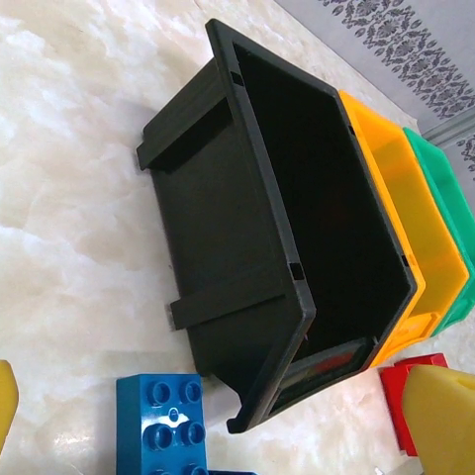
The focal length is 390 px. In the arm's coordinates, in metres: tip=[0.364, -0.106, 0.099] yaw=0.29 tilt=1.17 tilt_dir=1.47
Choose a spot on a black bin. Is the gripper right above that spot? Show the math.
Black bin: at (223, 228)
Going straight down, the gripper lands at: (61, 417)
Gap right in the picture ≈ 0.039 m
Gap up in the picture ≈ 0.080 m
Picture right, in the arm's axes = (cos(yaw), sin(yaw)) = (cos(0.29), sin(0.29)) = (0.958, 0.286)
Picture up, in the arm's axes = (-sin(yaw), cos(yaw)) = (-0.286, 0.958)
Move = gap right × picture right + gap up × picture up = 0.039 × (0.958, 0.286) + 0.080 × (-0.286, 0.958) = (0.014, 0.088) m
New position = tip + move = (0.364, -0.106) + (0.014, 0.088) = (0.378, -0.018) m
Length of the move = √(0.014² + 0.088²) = 0.089 m
Lined up (within 0.02 m)? 0.089 ≥ 0.02, so no
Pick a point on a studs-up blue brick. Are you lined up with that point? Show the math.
Studs-up blue brick: at (161, 421)
Going straight down, the gripper lands at: (61, 417)
Gap right in the picture ≈ 0.034 m
Gap up in the picture ≈ 0.000 m
Picture right, in the arm's axes = (cos(yaw), sin(yaw)) = (cos(0.29), sin(0.29)) = (0.958, 0.286)
Picture up, in the arm's axes = (-sin(yaw), cos(yaw)) = (-0.286, 0.958)
Move = gap right × picture right + gap up × picture up = 0.034 × (0.958, 0.286) + 0.000 × (-0.286, 0.958) = (0.033, 0.010) m
New position = tip + move = (0.364, -0.106) + (0.033, 0.010) = (0.397, -0.096) m
Length of the move = √(0.033² + 0.010²) = 0.034 m
Lined up (within 0.02 m)? 0.034 ≥ 0.02, so no
